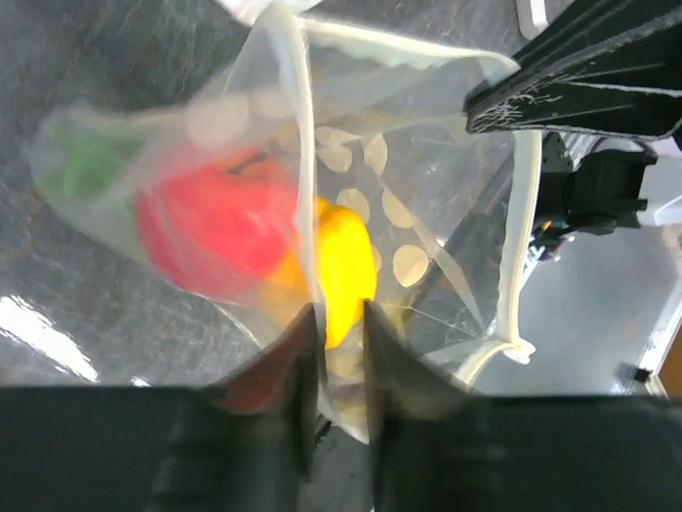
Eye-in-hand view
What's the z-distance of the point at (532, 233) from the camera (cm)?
It's 58.9 cm away.
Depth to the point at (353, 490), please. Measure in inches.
I'd say 18.3 in.
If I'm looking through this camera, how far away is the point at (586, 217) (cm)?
46.9 cm, roughly.
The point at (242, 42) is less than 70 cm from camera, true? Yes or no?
yes
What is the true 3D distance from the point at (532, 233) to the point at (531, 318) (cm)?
Just about 12.0 cm.
